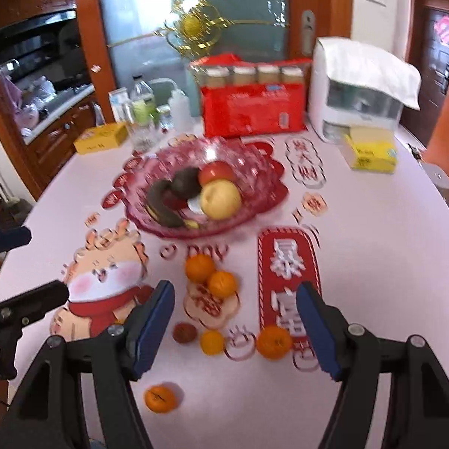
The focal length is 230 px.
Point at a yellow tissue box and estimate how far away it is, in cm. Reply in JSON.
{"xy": [370, 151], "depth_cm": 46.6}
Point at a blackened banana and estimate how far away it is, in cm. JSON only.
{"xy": [159, 206], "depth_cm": 36.4}
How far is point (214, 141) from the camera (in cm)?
47.0
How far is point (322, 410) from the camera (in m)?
0.203
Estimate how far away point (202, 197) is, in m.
0.382
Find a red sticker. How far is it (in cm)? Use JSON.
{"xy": [268, 278], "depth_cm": 33.5}
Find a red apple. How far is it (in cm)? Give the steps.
Pixel: (216, 171)
Endpoints: (198, 175), (233, 170)
Apparent size = sqrt((233 - 198)^2 + (175 - 170)^2) = 35 px
Actual size: about 6.5 cm
Depth = focal length * actual size / apparent size = 230 * 6.5 / 35 = 42.7 cm
